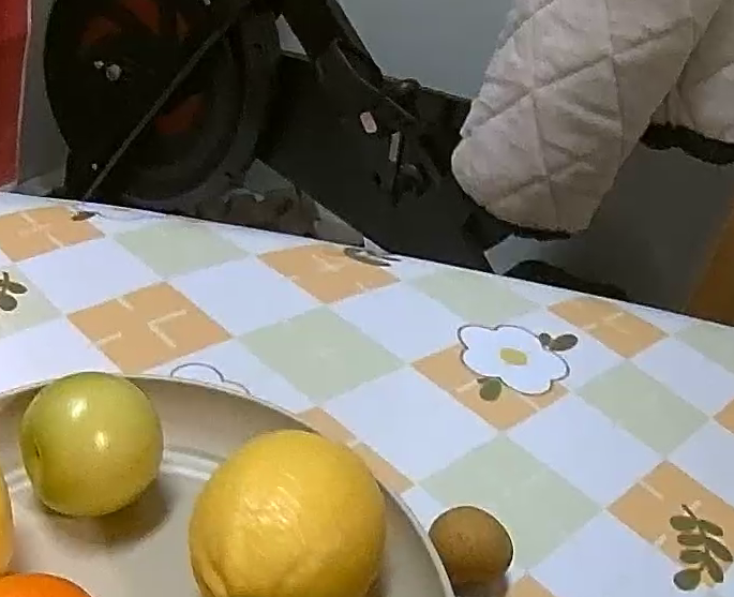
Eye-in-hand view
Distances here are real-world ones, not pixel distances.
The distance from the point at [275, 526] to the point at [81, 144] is 122.9 centimetres.
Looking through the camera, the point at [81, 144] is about 129.0 centimetres away.
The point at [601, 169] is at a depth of 76.1 centimetres.
